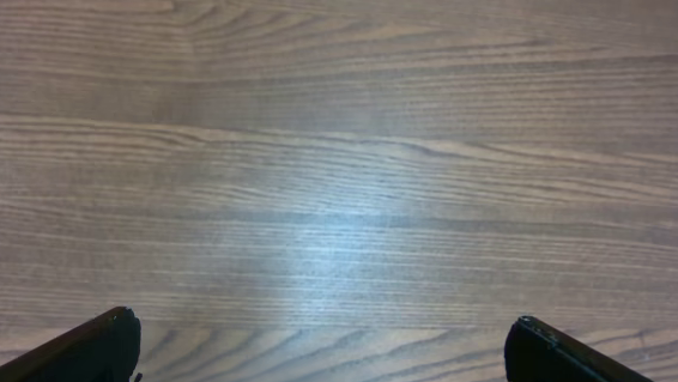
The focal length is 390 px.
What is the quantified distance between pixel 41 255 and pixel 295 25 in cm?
28.2

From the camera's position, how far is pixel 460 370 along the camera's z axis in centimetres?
30.6

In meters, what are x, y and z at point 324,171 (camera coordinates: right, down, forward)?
(-0.013, -0.016, 0.330)

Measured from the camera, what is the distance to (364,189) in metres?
0.332

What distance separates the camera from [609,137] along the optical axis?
390 mm

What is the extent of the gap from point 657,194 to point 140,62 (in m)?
0.493

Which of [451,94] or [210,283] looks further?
[451,94]

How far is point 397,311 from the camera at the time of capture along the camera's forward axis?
310mm

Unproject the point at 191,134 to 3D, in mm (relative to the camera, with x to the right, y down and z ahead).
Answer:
(-122, -47, 318)

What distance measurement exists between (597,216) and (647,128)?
0.391ft

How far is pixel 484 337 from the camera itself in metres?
0.316

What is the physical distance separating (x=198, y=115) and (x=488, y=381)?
31.8 cm

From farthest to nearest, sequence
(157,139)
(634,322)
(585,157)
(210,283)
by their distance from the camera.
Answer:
(585,157) > (634,322) > (157,139) > (210,283)

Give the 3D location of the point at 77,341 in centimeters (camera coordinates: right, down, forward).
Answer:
(-4.9, 2.9, 7.1)

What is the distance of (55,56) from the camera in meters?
0.316

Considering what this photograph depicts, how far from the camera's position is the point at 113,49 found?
326 millimetres

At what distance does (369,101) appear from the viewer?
35.5 centimetres

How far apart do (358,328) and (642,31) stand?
444 millimetres

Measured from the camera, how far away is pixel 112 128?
1.010 feet

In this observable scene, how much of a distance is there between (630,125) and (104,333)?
47.8cm

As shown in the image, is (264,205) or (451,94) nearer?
(264,205)

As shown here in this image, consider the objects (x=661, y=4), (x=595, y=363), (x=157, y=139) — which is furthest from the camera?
(x=661, y=4)

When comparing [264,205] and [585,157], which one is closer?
[264,205]
